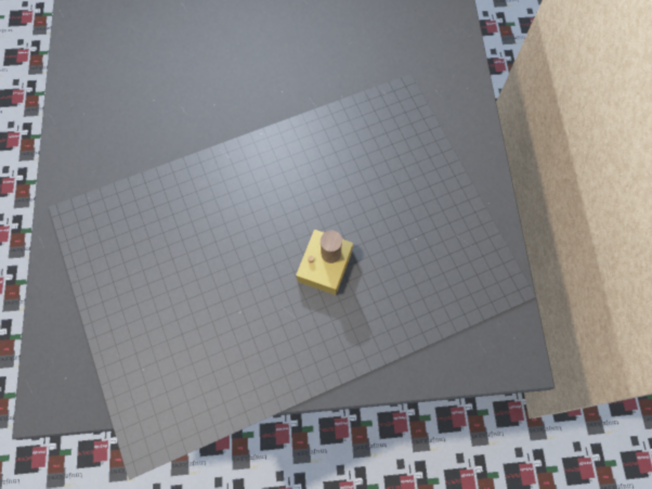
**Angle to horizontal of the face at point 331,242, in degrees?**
Around 0°

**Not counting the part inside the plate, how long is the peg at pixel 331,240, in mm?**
Around 53 millimetres

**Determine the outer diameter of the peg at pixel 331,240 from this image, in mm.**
Around 29 millimetres

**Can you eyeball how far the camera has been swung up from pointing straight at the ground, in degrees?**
Around 19°

